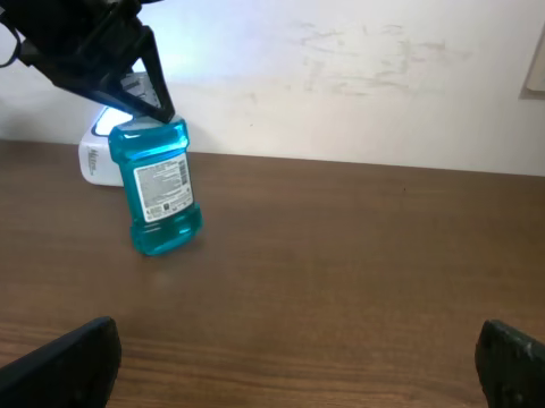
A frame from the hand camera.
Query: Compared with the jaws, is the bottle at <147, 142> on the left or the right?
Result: left
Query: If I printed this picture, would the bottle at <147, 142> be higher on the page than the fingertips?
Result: yes
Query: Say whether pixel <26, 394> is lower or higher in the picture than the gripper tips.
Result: lower
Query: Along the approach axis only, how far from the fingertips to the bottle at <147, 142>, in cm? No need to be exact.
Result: 24 cm
